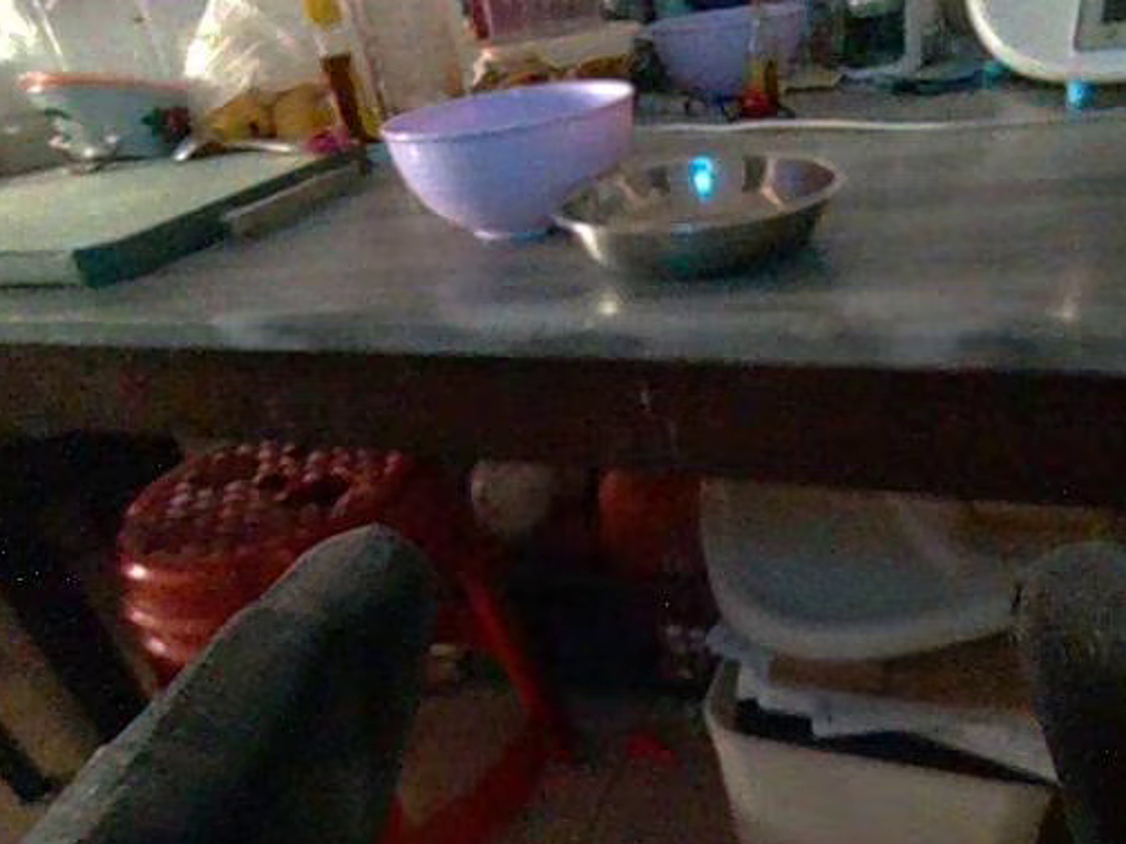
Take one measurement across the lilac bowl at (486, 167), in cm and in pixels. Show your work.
Actual size ≈ 12.0 cm
Edges: (405, 182), (631, 142)
Size in the image = √((631 - 405)² + (182 - 142)²) = 230 px
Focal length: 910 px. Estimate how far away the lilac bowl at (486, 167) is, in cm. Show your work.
Depth = focal length · actual size / size in the image = 910 · 12.0 / 230 = 47.5 cm
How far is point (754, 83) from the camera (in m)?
0.72
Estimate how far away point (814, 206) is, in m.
0.39
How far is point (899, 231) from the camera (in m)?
0.42
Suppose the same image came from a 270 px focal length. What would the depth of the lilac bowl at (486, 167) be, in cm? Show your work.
Depth = focal length · actual size / size in the image = 270 · 12.0 / 230 = 14.1 cm
